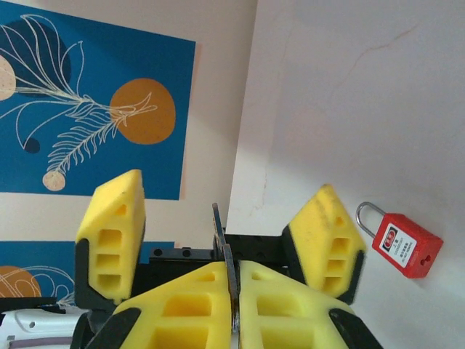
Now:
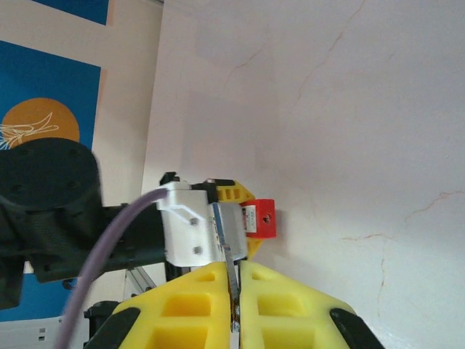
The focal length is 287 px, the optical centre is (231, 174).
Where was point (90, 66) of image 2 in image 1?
[185, 41]
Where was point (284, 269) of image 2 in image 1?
[435, 326]
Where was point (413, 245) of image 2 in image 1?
out of view
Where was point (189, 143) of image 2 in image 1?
[295, 134]
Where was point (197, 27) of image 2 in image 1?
out of view
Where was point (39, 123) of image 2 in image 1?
[140, 104]
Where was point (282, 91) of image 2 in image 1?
[454, 91]
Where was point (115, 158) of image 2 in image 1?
[208, 137]
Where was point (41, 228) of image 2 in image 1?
moved
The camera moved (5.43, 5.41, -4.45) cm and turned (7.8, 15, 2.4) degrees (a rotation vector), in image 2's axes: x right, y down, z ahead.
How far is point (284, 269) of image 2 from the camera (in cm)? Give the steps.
In image 1: (435, 326)
Lens distortion: small
Corrected for the turn = (435, 326) rotated by (-7.8, -15, -2.4) degrees = (354, 347)
Parallax in y = 347 - 269 = 78 px
Pixels from centre = 347 - 174 = 173 px
Depth = (focal length × move down - pixels from centre × move ahead) / parallax = (287 × 5.41 - 173 × (-4.45)) / 78 = (1552.67 - (-769.85)) / 78 = 2322.52 / 78 = 29.8 cm
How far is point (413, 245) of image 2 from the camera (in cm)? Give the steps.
In image 1: out of view, so can't triangulate
Estimated depth ≈ 19.3 cm
